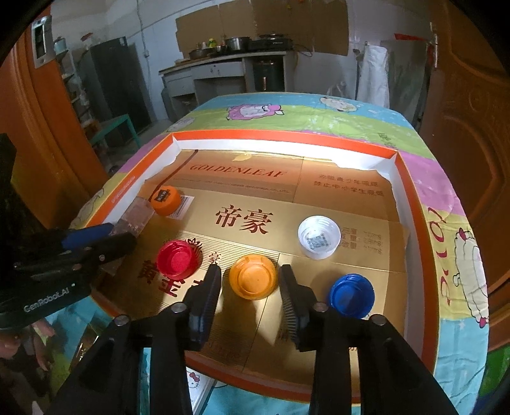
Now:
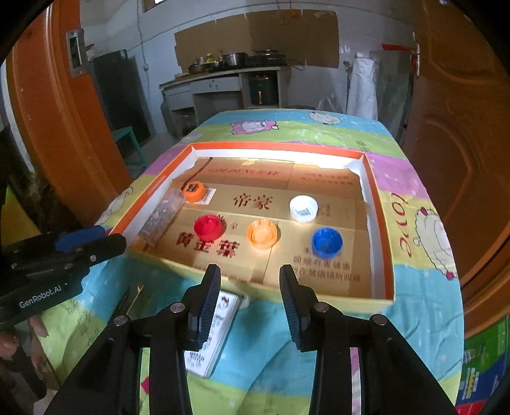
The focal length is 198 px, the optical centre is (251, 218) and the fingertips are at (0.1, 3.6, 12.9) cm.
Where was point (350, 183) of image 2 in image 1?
[380, 193]
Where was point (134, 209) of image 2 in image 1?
[96, 220]
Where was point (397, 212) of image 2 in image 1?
[435, 236]
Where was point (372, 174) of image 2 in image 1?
[411, 182]
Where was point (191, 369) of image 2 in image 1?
out of view
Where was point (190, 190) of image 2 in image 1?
[159, 198]
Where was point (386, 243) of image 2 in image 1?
[432, 293]
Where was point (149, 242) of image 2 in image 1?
[107, 271]
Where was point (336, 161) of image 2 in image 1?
[359, 159]
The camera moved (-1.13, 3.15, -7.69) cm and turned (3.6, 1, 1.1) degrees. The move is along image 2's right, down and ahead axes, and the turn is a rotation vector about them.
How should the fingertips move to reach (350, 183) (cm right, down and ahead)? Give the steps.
Match in image 1: (380, 193)
Lens distortion: too large to triangulate
Estimated depth ≈ 24.5 cm
Right of the camera ≈ 13.7 cm
Down from the camera ≈ -4.8 cm
Offset = (right, down, depth) - fingertips = (13.7, -4.8, 24.5) - (0.1, 3.6, 12.9) = (13.6, -8.4, 11.6) cm
Would the fingertips close on that exact spot? no
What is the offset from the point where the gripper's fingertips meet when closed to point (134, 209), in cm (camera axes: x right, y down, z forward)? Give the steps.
Match in image 1: (96, 220)
Lens distortion: too large to triangulate
Estimated depth ≈ 23.1 cm
Right of the camera ≈ -15.7 cm
Down from the camera ≈ -1.2 cm
Offset = (right, down, depth) - fingertips = (-15.7, -1.2, 23.1) - (0.1, 3.6, 12.9) = (-15.8, -4.8, 10.2) cm
Would the fingertips close on that exact spot? no
